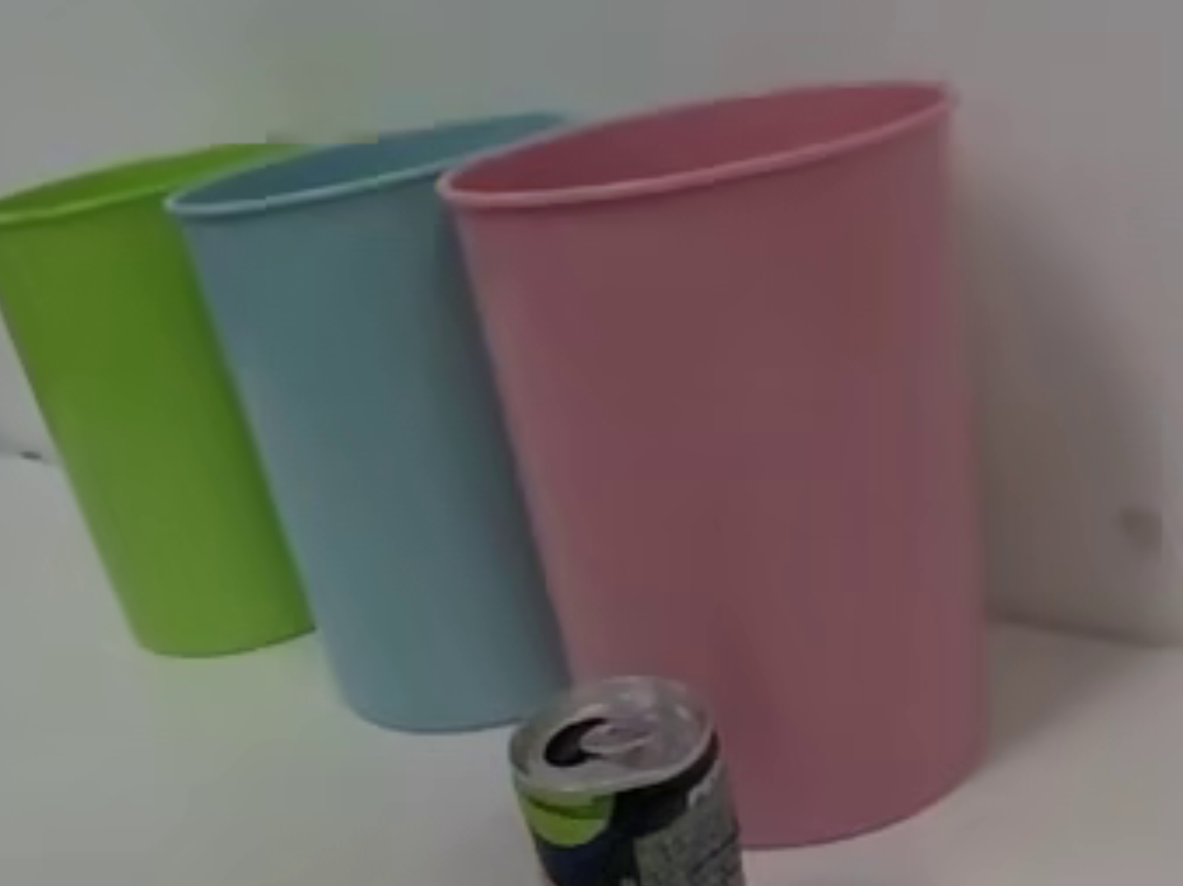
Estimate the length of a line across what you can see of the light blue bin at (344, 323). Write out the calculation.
Physical size ≈ 26.2 cm
Edges: (358, 144), (467, 726)
Size in pixels = √((467 − 358)² + (726 − 144)²) = 592 px
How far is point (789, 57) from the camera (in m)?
0.518
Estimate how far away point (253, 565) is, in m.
0.656
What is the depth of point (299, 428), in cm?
51.8
